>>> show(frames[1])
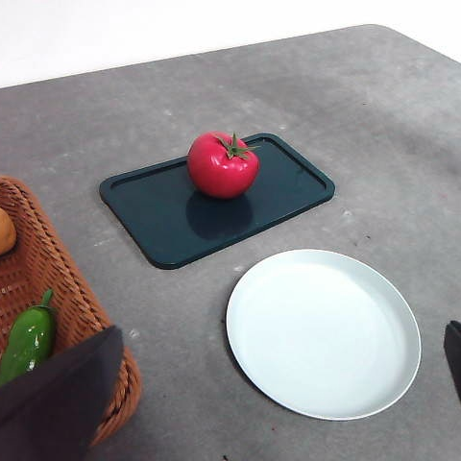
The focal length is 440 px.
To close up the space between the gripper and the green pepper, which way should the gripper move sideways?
left
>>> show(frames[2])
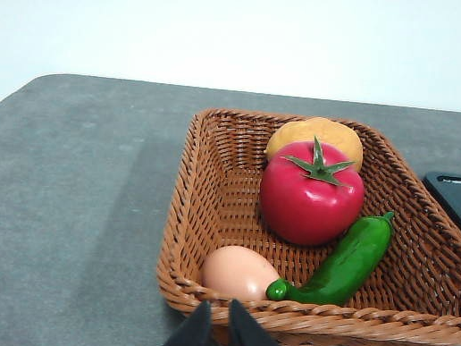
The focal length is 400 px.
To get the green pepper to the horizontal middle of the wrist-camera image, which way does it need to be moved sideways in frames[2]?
left
